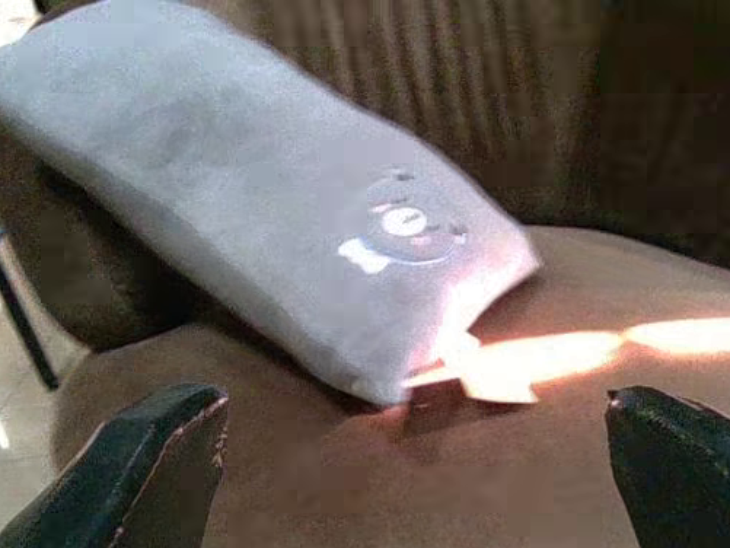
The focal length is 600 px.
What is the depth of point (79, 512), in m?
0.063
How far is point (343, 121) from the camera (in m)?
0.442
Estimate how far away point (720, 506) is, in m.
0.071
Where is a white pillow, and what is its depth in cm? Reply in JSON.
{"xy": [238, 190], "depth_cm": 40.8}
